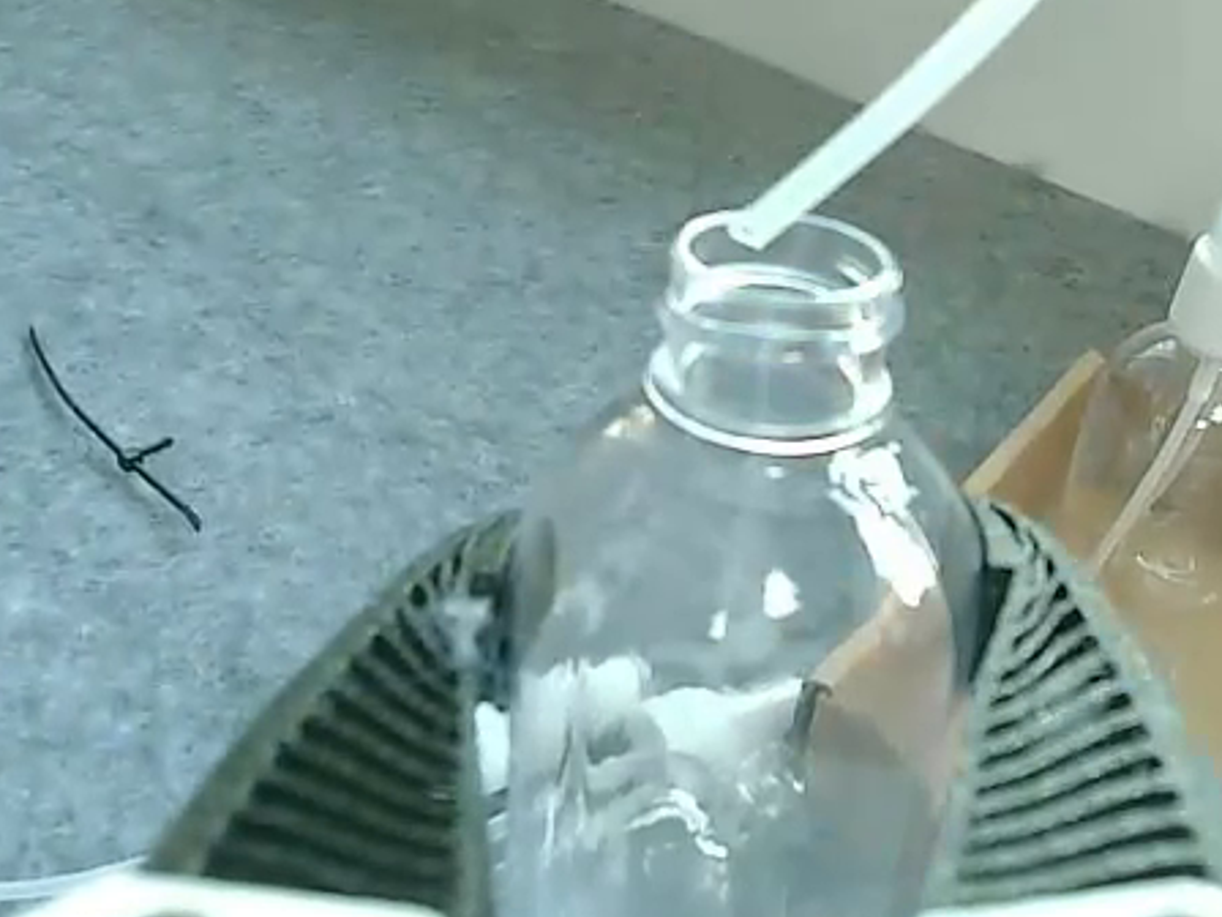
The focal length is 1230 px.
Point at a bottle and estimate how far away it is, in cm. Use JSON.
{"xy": [740, 678], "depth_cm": 10.5}
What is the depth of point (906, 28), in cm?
53.2
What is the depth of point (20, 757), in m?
0.246
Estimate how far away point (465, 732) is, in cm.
9.6
